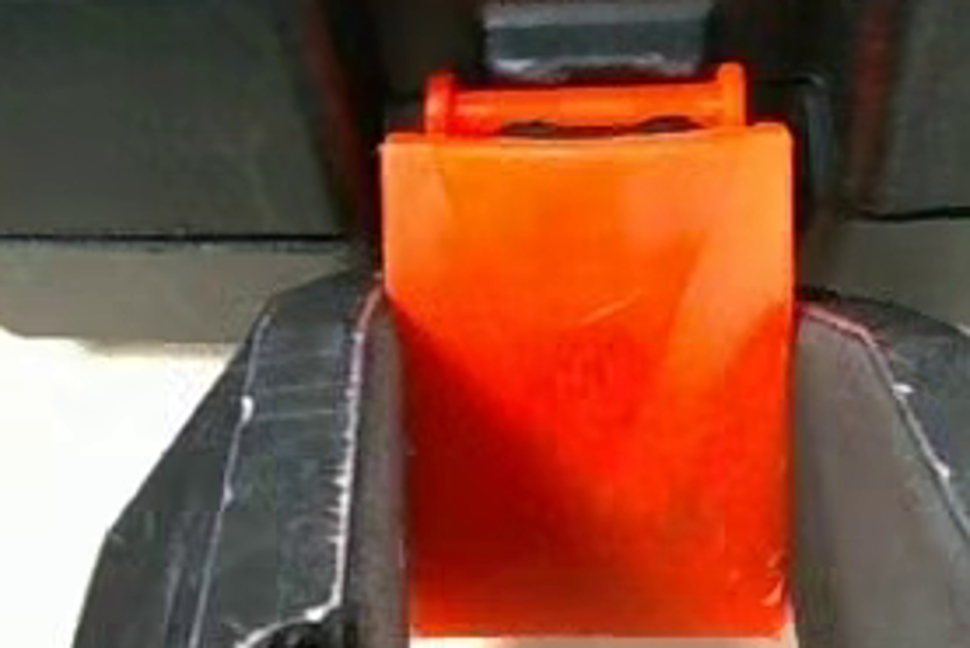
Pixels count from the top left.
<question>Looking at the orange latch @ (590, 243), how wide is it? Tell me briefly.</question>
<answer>The true width of the orange latch @ (590, 243) is 25 millimeters.</answer>
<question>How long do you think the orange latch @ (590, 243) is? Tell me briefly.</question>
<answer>From one end to the other, the orange latch @ (590, 243) is roughly 37 millimeters.</answer>
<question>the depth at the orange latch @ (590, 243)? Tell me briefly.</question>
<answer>From the viewpoint of this photo, the orange latch @ (590, 243) is 88 millimeters away.</answer>
